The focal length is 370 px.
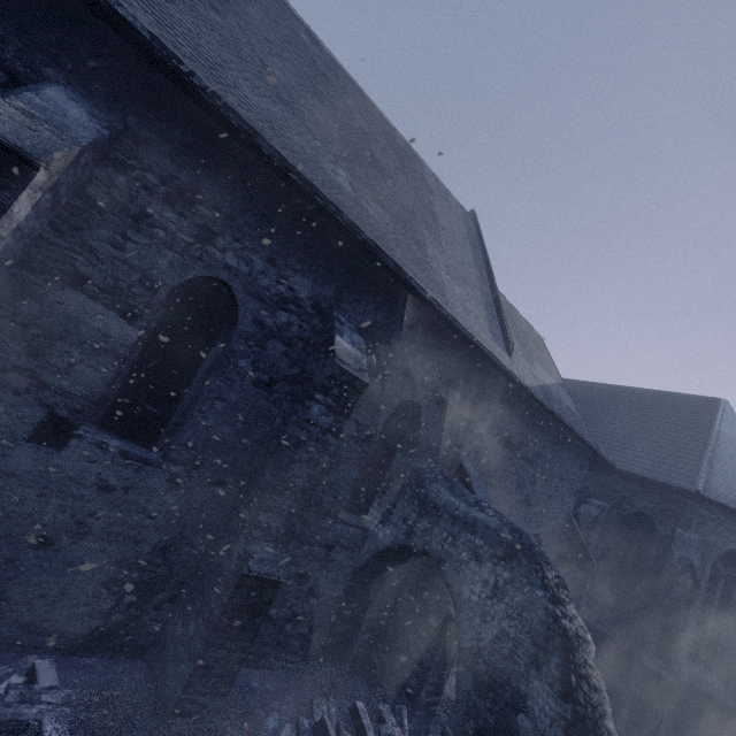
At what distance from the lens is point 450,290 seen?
8.46 metres

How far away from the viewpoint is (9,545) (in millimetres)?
4395

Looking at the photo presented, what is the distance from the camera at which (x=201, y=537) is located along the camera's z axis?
18.3 feet

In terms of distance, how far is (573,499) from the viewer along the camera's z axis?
12.1 meters

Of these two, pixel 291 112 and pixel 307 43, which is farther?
pixel 307 43

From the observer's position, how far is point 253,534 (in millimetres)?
4828

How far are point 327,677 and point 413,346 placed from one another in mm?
6105

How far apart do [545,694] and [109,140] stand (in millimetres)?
8015

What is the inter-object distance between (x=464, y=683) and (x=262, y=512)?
10.7ft

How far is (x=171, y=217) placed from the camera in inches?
197

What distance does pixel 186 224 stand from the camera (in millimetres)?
5105

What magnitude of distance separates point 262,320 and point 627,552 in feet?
47.8

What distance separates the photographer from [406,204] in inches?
356

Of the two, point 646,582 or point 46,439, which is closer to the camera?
point 46,439

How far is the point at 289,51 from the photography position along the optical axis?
26.5 ft

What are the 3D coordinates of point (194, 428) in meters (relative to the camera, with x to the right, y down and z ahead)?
(-2.53, 0.88, 5.39)

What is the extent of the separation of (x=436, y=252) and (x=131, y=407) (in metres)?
7.16

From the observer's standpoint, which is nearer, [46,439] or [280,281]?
[46,439]

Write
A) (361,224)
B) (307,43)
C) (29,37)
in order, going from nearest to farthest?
1. (29,37)
2. (361,224)
3. (307,43)

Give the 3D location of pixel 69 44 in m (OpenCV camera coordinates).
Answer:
(-3.48, -3.78, 4.30)

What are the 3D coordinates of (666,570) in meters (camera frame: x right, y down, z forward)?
(9.15, 6.23, 11.29)

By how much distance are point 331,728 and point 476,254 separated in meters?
11.6

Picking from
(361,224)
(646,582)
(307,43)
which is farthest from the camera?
(646,582)
